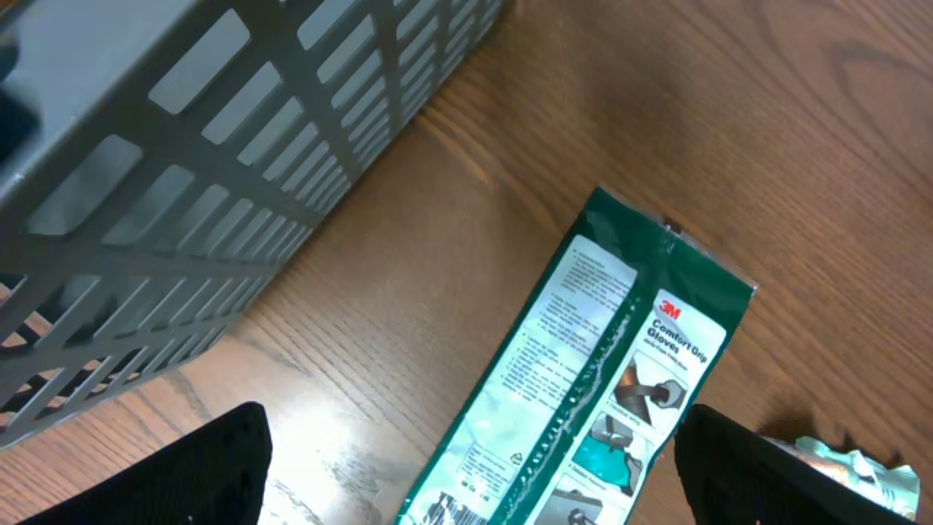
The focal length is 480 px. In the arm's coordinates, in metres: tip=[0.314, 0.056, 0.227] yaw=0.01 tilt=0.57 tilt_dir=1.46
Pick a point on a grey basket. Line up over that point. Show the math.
Grey basket: at (169, 190)
Spot straight below the gripper: (441, 349)
Offset right in the picture ≈ -0.077 m
Offset up in the picture ≈ 0.056 m
Picture right, in the arm's axes = (cos(yaw), sin(yaw)) = (cos(0.01), sin(0.01)) = (1.000, 0.010)
Picture up, in the arm's axes = (-sin(yaw), cos(yaw)) = (-0.010, 1.000)
Move = offset right × picture right + offset up × picture up = -0.077 × (1.000, 0.010) + 0.056 × (-0.010, 1.000) = (-0.078, 0.055) m
Goal = tip + move = (0.314, 0.056) + (-0.078, 0.055) = (0.236, 0.111) m
Distance to move = √((-0.078)² + 0.055²) = 0.095 m
Already lined up (within 0.02 m)? 0.095 ≥ 0.02, so no
